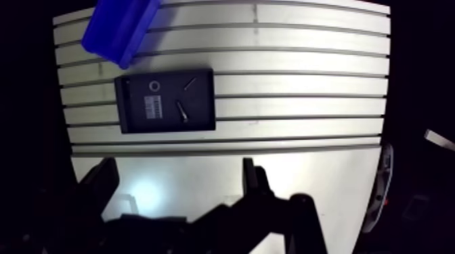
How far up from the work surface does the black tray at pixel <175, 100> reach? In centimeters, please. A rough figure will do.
I'd say 3 cm.

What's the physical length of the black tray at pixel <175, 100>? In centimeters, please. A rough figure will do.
Roughly 21 cm.

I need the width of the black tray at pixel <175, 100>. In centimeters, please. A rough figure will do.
About 13 cm, judging by the image.

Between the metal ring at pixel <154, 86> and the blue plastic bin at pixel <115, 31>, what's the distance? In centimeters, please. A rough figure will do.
It comes to 15 cm.

